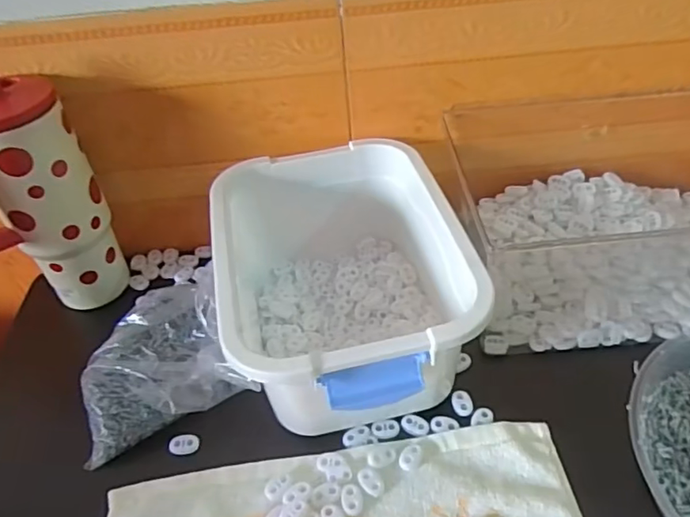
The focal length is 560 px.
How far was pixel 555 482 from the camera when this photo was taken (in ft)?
1.32

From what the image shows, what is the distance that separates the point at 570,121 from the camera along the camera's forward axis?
54.7 centimetres

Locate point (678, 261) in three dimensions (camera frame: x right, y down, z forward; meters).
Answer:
(0.316, 0.003, 0.525)

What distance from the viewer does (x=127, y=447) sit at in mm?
448

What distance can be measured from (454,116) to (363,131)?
89 mm

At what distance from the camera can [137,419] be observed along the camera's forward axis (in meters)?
0.45

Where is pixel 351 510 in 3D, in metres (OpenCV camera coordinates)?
(0.005, 0.178, 0.397)

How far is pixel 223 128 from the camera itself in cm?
53.9

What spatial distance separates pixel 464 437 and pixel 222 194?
28.4 cm

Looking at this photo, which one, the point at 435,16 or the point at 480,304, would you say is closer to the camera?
the point at 480,304

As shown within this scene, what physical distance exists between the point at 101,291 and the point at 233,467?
246 millimetres

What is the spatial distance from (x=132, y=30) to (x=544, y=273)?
16.38 inches

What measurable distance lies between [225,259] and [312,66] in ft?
0.64

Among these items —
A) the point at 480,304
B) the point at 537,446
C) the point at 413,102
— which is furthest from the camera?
the point at 413,102

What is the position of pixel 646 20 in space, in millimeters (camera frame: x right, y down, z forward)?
(267, -211, 491)

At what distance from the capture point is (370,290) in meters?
0.55

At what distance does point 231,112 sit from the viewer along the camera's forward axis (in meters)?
0.53

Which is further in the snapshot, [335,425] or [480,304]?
[335,425]

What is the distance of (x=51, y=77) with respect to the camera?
493mm

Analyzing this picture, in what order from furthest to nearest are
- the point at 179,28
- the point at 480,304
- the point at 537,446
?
the point at 179,28 → the point at 537,446 → the point at 480,304

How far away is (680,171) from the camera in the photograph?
1.936 ft

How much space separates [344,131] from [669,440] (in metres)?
0.38

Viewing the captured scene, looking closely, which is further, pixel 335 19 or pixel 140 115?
pixel 140 115
